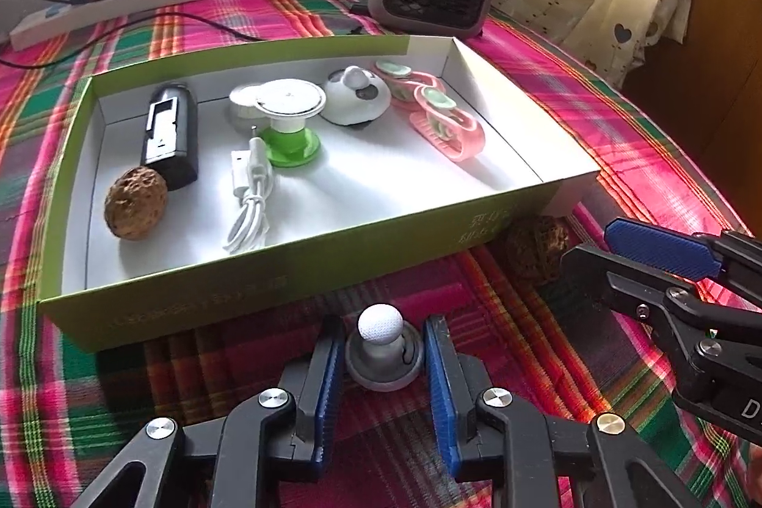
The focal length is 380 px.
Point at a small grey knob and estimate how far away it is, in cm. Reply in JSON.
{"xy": [383, 356], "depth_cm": 10.8}
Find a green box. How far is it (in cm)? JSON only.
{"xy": [188, 298], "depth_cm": 10.1}
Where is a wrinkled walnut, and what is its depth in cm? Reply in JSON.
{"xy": [536, 243], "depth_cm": 14.5}
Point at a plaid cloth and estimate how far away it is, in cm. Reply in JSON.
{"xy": [615, 102], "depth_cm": 34.5}
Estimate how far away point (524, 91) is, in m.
0.294
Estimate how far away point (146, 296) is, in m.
0.092
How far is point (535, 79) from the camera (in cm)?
32.1
